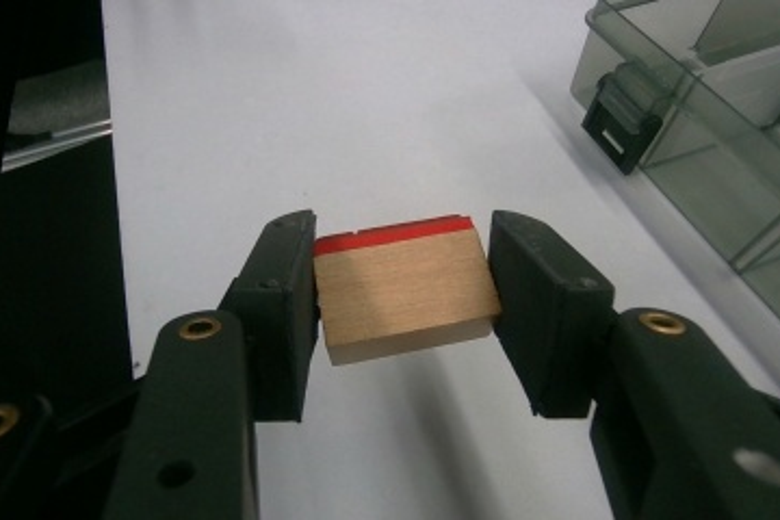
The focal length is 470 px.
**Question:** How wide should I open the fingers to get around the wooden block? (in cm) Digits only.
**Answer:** 3.5

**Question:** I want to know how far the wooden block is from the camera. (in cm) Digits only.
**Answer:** 9.6

